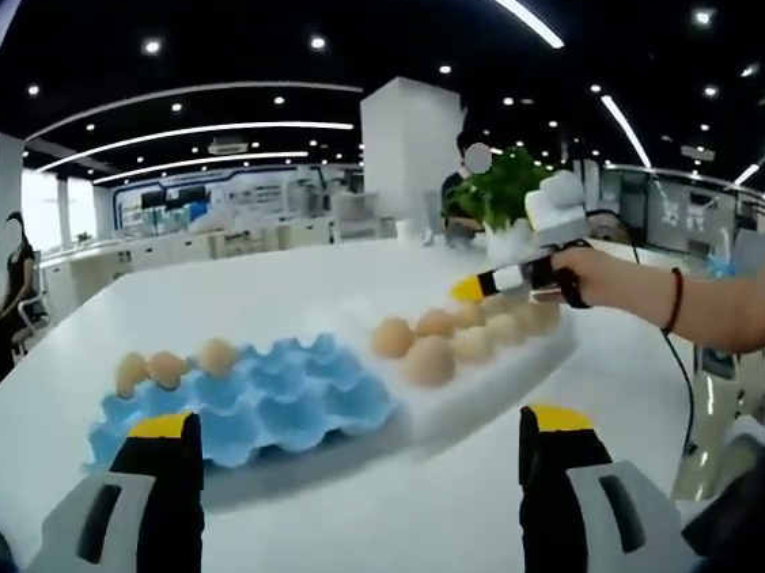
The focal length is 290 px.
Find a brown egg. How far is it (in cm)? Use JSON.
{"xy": [393, 337], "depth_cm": 25.6}
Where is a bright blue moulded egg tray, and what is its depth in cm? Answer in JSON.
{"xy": [281, 398], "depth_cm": 20.1}
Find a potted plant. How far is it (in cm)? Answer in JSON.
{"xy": [489, 197], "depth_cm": 70.9}
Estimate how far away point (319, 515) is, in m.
0.13
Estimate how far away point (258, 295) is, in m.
0.56
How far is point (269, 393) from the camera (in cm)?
20.3
